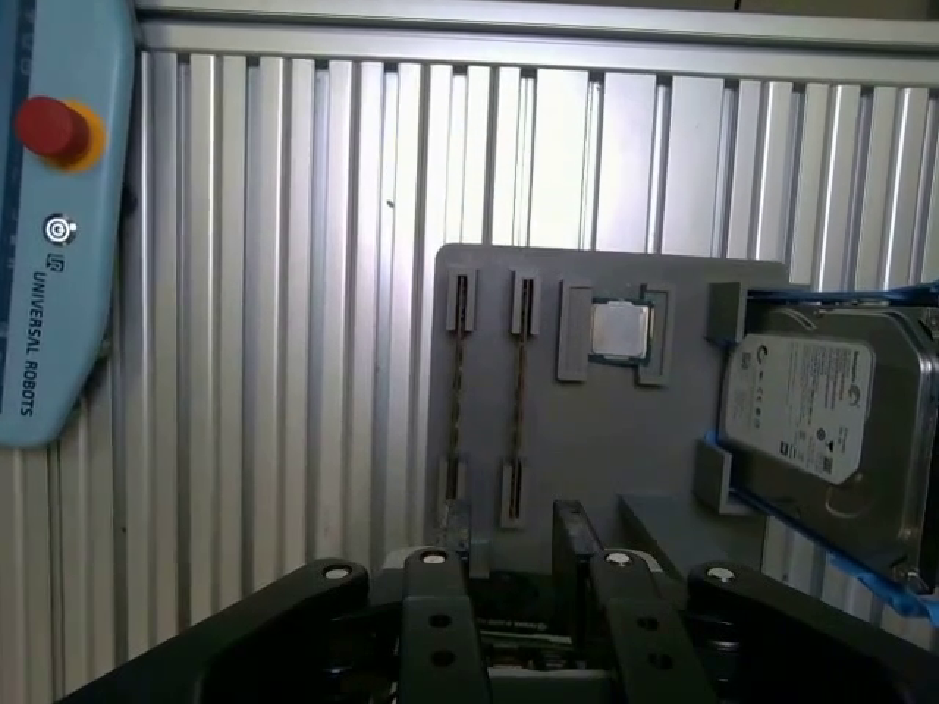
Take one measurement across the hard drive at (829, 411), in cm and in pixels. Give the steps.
Actual size ≈ 10.2 cm
Endpoints: (829, 304), (829, 546)
Size in pixels = 546 - 304 = 242 px
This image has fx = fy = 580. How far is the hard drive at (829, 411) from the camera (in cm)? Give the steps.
Depth = focal length × actual size / size in pixels = 580 × 10.2 / 242 = 24.4 cm
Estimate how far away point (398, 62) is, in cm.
33.0
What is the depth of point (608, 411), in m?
0.341
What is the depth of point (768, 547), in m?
0.357
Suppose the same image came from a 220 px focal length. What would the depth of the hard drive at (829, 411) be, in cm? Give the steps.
Depth = focal length × actual size / size in pixels = 220 × 10.2 / 242 = 9.3 cm
